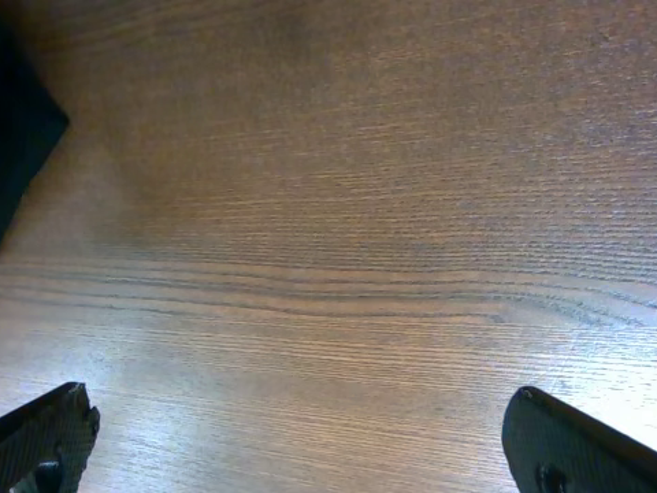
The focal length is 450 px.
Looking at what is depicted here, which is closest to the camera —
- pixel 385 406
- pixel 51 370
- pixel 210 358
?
pixel 385 406

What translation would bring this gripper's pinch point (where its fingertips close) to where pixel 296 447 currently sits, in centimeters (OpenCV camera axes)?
(-1.5, 9.6, 19.4)

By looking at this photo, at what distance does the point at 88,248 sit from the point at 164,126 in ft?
0.35

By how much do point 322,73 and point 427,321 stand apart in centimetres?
14.5

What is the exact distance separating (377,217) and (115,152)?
0.573ft

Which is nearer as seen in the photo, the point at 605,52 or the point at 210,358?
the point at 605,52

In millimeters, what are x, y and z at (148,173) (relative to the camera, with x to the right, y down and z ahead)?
(-115, -47, 276)

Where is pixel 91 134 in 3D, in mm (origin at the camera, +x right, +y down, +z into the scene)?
(-157, -74, 282)

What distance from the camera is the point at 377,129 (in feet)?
0.77

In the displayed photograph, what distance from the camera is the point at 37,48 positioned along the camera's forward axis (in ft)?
0.92

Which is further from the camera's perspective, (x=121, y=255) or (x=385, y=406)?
(x=121, y=255)

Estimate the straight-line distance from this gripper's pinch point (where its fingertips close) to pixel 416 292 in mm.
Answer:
160

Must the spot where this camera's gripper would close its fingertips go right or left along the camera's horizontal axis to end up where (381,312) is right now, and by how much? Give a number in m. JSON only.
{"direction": "right", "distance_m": 0.036}

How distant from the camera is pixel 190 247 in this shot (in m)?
0.28

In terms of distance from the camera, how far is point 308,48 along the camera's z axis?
9.22 inches

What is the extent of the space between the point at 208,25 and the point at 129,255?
0.509 ft

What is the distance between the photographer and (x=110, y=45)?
10.45 inches

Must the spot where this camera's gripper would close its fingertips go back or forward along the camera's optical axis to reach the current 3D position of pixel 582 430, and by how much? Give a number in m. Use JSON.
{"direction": "back", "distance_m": 0.020}

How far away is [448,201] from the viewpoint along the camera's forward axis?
9.11 inches

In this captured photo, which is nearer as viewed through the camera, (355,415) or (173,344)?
(355,415)

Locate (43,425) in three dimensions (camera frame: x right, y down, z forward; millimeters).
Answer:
(-49, 31, 73)

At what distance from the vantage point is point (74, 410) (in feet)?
0.28

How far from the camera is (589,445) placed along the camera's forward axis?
0.238 ft

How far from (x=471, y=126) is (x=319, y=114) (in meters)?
0.08

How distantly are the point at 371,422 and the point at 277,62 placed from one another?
215mm

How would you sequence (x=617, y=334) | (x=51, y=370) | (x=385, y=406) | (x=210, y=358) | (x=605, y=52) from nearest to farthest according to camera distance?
(x=605, y=52) → (x=617, y=334) → (x=385, y=406) → (x=210, y=358) → (x=51, y=370)

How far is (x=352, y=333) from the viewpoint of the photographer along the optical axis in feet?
0.85
